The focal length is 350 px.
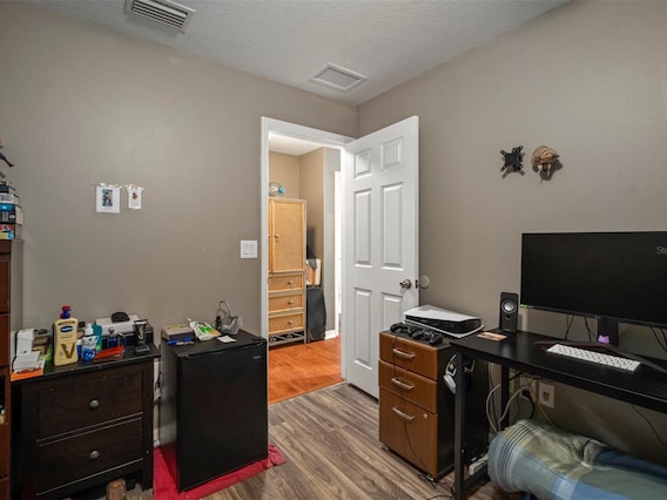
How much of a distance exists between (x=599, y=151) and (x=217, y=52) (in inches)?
89.2

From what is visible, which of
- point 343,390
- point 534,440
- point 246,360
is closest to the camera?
point 534,440

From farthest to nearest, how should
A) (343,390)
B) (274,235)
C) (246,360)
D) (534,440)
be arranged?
(274,235), (343,390), (246,360), (534,440)

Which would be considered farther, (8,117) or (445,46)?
(445,46)

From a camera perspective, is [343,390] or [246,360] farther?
[343,390]

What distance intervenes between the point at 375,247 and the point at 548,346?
4.47 feet

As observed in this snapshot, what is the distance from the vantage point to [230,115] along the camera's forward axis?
8.01ft

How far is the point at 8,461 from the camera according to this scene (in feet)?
4.28

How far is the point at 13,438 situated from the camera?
1.57 metres

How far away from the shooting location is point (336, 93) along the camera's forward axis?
285 cm

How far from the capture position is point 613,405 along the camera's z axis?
170 cm

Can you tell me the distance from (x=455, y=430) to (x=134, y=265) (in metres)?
2.02

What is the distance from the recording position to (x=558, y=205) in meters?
1.89

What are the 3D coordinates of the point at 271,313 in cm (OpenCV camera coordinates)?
(-71, 73, 394)

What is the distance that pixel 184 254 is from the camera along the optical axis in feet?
7.37

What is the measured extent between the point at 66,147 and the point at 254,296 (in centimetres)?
144

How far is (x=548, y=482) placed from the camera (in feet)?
4.64

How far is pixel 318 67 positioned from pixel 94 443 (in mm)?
2548

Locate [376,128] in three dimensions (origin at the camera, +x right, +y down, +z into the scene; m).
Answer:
(0.36, -1.03, 2.96)

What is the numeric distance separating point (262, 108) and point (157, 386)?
2.05 metres

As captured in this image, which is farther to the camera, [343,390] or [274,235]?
[274,235]

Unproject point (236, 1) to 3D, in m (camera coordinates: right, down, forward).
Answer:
(-0.50, -1.27, 1.76)

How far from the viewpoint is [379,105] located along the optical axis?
2.93 metres
